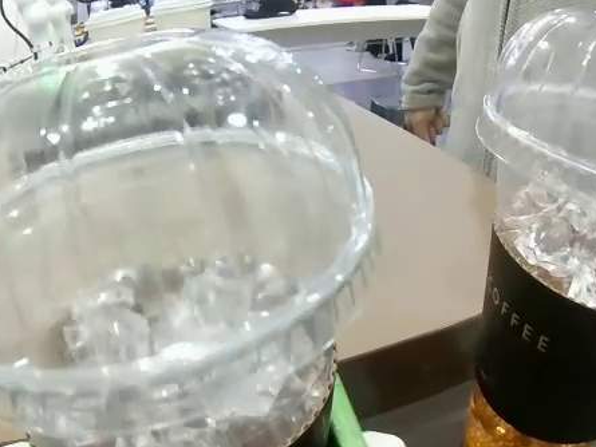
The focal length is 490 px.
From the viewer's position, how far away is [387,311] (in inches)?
11.58

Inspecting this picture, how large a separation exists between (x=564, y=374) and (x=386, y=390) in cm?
11.1

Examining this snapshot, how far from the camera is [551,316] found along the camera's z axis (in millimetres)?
120

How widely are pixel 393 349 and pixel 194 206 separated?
0.167 metres

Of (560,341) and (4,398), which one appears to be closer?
(4,398)

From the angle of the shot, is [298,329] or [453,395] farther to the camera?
[453,395]

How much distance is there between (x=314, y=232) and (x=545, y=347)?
85mm

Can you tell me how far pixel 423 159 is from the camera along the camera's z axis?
494mm

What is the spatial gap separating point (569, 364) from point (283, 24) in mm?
1941

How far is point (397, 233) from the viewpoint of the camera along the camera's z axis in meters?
0.374

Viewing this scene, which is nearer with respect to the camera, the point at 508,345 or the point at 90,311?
the point at 90,311

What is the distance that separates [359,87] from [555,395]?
14.330ft

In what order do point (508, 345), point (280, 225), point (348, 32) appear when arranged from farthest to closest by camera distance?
point (348, 32)
point (508, 345)
point (280, 225)

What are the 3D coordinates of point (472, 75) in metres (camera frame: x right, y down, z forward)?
(0.193, -0.162, 0.496)

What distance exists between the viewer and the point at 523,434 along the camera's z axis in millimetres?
146

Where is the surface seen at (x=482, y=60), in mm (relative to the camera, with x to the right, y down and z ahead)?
(198, -172, 473)

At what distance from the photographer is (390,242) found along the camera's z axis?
1.187 feet

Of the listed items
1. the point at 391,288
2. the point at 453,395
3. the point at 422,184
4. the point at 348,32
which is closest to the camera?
the point at 453,395

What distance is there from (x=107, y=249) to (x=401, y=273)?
10.64 inches

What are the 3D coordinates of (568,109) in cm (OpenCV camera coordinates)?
(6.7, -2.8, 10.5)

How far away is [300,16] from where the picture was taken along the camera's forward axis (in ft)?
6.715

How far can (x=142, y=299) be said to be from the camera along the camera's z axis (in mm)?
78

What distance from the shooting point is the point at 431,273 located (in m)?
0.323
